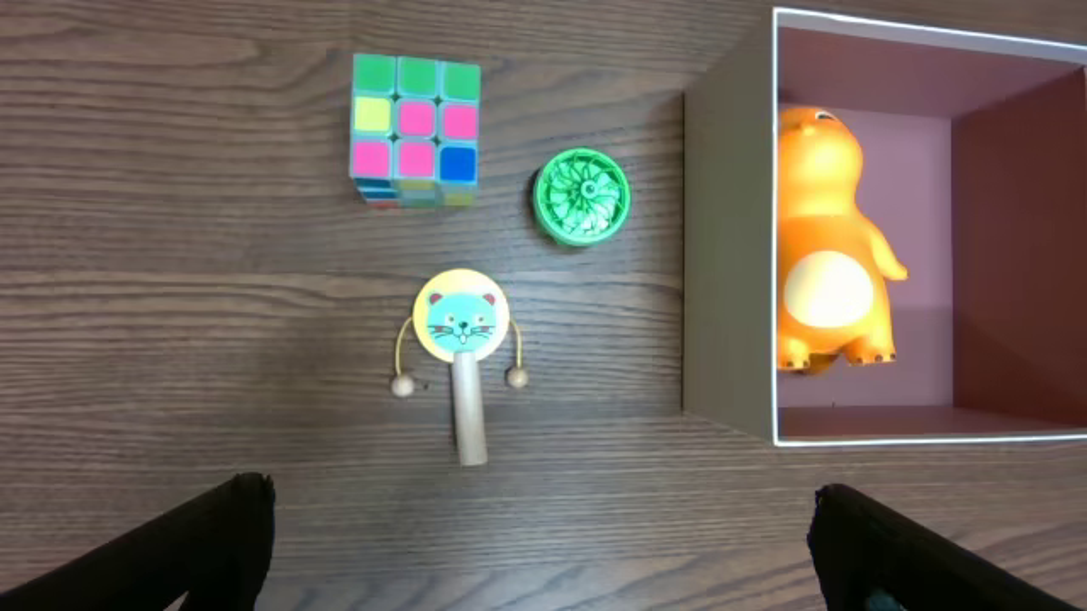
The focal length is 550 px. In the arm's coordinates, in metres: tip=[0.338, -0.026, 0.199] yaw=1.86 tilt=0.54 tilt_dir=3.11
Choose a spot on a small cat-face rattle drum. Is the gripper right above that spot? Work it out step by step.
Small cat-face rattle drum: at (462, 319)
Going straight down, the gripper lands at: (473, 388)
Gap right in the image ≈ -0.006 m
Gap up in the image ≈ 0.036 m
Image right, in the arm's axes = (cos(yaw), sin(yaw)) = (cos(1.86), sin(1.86)) = (-0.285, 0.958)
Image up, in the arm's axes = (-sin(yaw), cos(yaw)) = (-0.958, -0.285)
Move = gap right · image right + gap up · image up = -0.006 · (-0.285, 0.958) + 0.036 · (-0.958, -0.285) = (-0.033, -0.016) m
New position = tip + move = (0.338, -0.026) + (-0.033, -0.016) = (0.305, -0.042) m
Distance to move = √((-0.033)² + (-0.016)²) = 0.037 m
Lined up (within 0.02 m)? 0.037 ≥ 0.02, so no
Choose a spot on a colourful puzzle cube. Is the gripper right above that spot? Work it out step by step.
Colourful puzzle cube: at (413, 168)
Going straight down, the gripper lands at: (473, 388)
Gap right in the image ≈ -0.030 m
Gap up in the image ≈ 0.102 m
Image right, in the arm's axes = (cos(yaw), sin(yaw)) = (cos(1.86), sin(1.86)) = (-0.285, 0.958)
Image up, in the arm's axes = (-sin(yaw), cos(yaw)) = (-0.958, -0.285)
Move = gap right · image right + gap up · image up = -0.030 · (-0.285, 0.958) + 0.102 · (-0.958, -0.285) = (-0.089, -0.058) m
New position = tip + move = (0.338, -0.026) + (-0.089, -0.058) = (0.249, -0.084) m
Distance to move = √((-0.089)² + (-0.058)²) = 0.106 m
Lined up (within 0.02 m)? 0.106 ≥ 0.02, so no
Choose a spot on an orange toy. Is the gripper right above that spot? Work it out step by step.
Orange toy: at (836, 255)
Going straight down, the gripper lands at: (473, 388)
Gap right in the image ≈ 0.172 m
Gap up in the image ≈ 0.069 m
Image right, in the arm's axes = (cos(yaw), sin(yaw)) = (cos(1.86), sin(1.86)) = (-0.285, 0.958)
Image up, in the arm's axes = (-sin(yaw), cos(yaw)) = (-0.958, -0.285)
Move = gap right · image right + gap up · image up = 0.172 · (-0.285, 0.958) + 0.069 · (-0.958, -0.285) = (-0.115, 0.145) m
New position = tip + move = (0.338, -0.026) + (-0.115, 0.145) = (0.223, 0.119) m
Distance to move = √((-0.115)² + 0.145²) = 0.185 m
Lined up (within 0.02 m)? 0.185 ≥ 0.02, so no
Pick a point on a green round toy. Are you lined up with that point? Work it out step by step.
Green round toy: at (583, 187)
Going straight down, the gripper lands at: (473, 388)
Gap right in the image ≈ 0.056 m
Gap up in the image ≈ 0.107 m
Image right, in the arm's axes = (cos(yaw), sin(yaw)) = (cos(1.86), sin(1.86)) = (-0.285, 0.958)
Image up, in the arm's axes = (-sin(yaw), cos(yaw)) = (-0.958, -0.285)
Move = gap right · image right + gap up · image up = 0.056 · (-0.285, 0.958) + 0.107 · (-0.958, -0.285) = (-0.118, 0.023) m
New position = tip + move = (0.338, -0.026) + (-0.118, 0.023) = (0.220, -0.003) m
Distance to move = √((-0.118)² + 0.023²) = 0.120 m
Lined up (within 0.02 m)? 0.120 ≥ 0.02, so no
